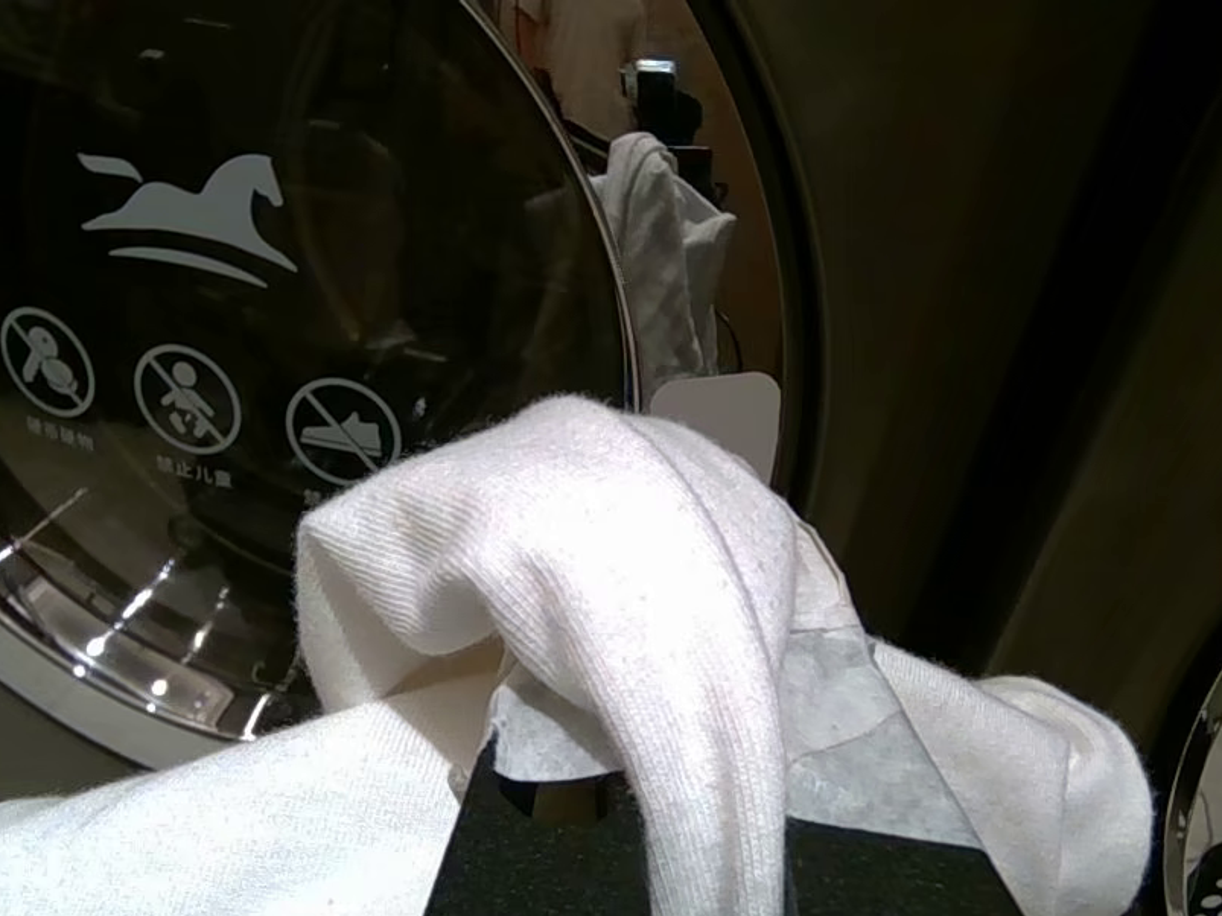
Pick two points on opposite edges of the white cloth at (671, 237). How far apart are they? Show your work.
True size: about 8.8 cm
Endpoints: (647, 134), (705, 375)
Apparent size = sqrt((705 - 647)^2 + (375 - 134)^2) = 248 px
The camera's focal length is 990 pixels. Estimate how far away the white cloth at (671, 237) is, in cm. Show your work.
Depth = focal length * true size / apparent size = 990 * 8.8 / 248 = 35.1 cm
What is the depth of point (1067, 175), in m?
0.331
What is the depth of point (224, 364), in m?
0.432
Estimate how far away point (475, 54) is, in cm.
33.5
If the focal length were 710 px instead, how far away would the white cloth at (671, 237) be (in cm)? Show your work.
Depth = focal length * true size / apparent size = 710 * 8.8 / 248 = 25.2 cm
